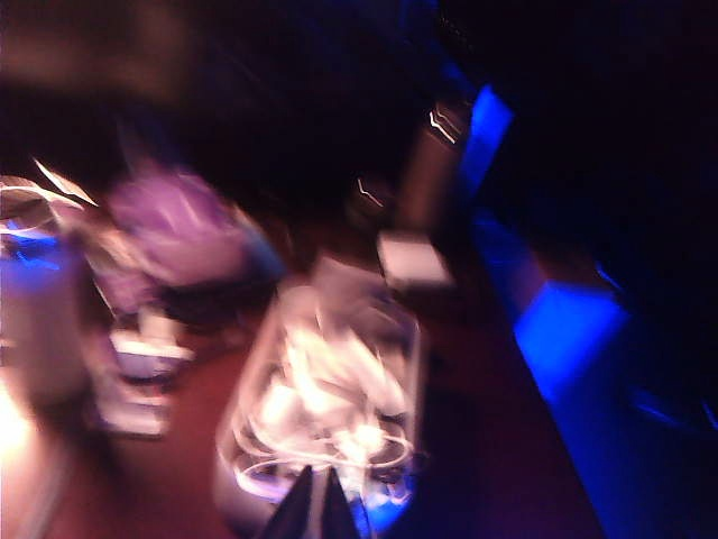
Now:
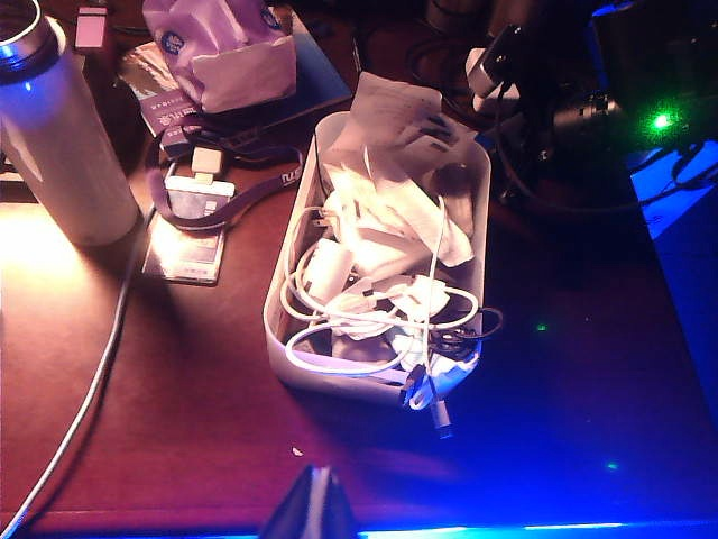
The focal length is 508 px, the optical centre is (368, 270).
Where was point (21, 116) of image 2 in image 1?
[20, 283]
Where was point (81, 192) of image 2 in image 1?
[48, 352]
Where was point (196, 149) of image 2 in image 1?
[149, 318]
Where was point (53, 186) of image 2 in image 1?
[23, 346]
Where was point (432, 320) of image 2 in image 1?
[370, 461]
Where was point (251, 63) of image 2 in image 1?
[206, 248]
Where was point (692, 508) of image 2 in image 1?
out of view
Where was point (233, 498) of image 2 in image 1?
out of view
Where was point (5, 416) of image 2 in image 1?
out of view
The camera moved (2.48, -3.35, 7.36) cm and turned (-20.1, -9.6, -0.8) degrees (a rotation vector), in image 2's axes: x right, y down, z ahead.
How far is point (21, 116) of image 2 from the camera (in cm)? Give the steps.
Same point in image 1: (20, 283)
Lens distortion: small
Corrected for the turn = (20, 283) rotated by (20.1, 9.6, 0.8) degrees = (120, 102)
Disparity in x = 120 − 21 = 99 px
Pixels from centre = 120 − 368 = -248 px
Depth = (focal length × move right − pixels from centre × move ahead) / disparity = (508 × 2.48 − (-248) × 7.36) / 99 = (1259.84 − (-1825.28)) / 99 = 3085.12 / 99 = 31.2 cm
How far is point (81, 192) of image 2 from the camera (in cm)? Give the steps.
Same point in image 1: (48, 352)
Lens distortion: small
Corrected for the turn = (48, 352) rotated by (20.1, 9.6, 0.8) degrees = (155, 169)
Disparity in x = 155 − 81 = 74 px
Pixels from centre = 155 − 368 = -213 px
Depth = (focal length × move right − pixels from centre × move ahead) / disparity = (508 × 2.48 − (-213) × 7.36) / 74 = (1259.84 − (-1567.68)) / 74 = 2827.52 / 74 = 38.2 cm
